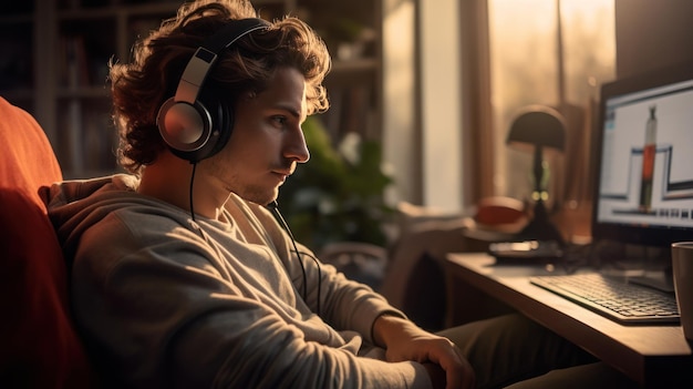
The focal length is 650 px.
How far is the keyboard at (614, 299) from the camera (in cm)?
97.3
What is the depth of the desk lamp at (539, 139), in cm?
174.3
